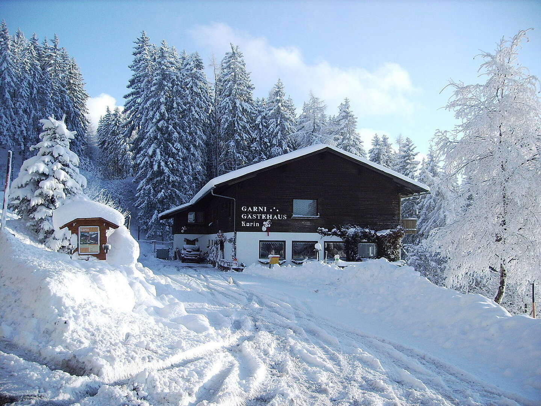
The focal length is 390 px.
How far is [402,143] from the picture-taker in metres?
45.1

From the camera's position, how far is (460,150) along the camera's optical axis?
1324 centimetres

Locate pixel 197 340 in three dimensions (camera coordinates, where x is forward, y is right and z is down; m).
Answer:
(6.64, -1.26, 2.35)

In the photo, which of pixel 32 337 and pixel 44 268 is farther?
pixel 44 268

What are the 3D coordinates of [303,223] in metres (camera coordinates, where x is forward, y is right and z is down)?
(23.77, 2.04, 1.28)

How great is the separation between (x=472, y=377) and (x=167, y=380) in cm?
427

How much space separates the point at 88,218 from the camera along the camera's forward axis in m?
12.6

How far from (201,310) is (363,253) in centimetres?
1622

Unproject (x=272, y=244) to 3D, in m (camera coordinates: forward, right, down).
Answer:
(23.42, 0.13, 2.49)

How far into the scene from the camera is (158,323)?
7266 millimetres

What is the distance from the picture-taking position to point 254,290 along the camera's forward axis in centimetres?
1353

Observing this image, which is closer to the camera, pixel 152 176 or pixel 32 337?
pixel 32 337

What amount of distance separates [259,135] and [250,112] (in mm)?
2894

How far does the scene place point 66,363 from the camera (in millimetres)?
5020

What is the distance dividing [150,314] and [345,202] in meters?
18.1

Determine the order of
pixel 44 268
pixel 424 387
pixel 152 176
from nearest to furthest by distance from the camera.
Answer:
pixel 424 387, pixel 44 268, pixel 152 176

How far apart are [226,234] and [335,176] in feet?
26.1

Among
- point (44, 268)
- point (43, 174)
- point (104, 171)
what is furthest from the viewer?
point (104, 171)

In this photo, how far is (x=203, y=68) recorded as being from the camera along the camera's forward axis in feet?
145

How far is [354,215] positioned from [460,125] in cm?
1161

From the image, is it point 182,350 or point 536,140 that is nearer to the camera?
point 182,350

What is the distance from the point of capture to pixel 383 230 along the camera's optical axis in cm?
2439

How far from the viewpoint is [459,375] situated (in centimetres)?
571
